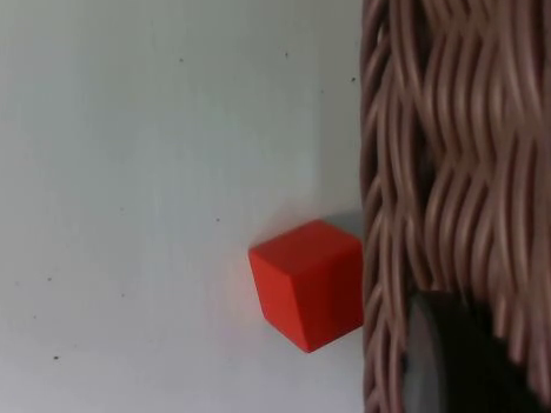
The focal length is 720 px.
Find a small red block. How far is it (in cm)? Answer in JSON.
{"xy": [307, 282], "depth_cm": 22.8}
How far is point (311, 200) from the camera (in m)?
0.257
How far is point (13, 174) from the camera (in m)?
0.214
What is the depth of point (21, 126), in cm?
21.3
